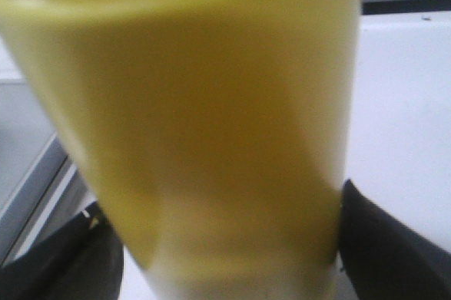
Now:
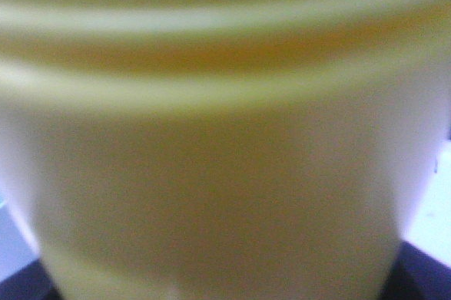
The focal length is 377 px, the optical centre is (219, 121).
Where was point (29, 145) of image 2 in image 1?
out of view
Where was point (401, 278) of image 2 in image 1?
on the gripper
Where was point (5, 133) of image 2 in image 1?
out of view
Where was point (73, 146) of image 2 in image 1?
out of view
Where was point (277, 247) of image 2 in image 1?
on the gripper
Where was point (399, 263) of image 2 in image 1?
on the gripper
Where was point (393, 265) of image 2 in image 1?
on the gripper
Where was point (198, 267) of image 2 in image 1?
on the gripper
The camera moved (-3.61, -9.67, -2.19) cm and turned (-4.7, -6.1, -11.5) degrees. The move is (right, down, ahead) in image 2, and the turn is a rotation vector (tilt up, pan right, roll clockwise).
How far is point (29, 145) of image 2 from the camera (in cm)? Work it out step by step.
Match in image 1: out of view, so can't triangulate
Depth: about 22.4 cm
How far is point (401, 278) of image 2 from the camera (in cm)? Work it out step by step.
Match in image 1: it moves with the camera, so can't triangulate
Depth: about 8.6 cm
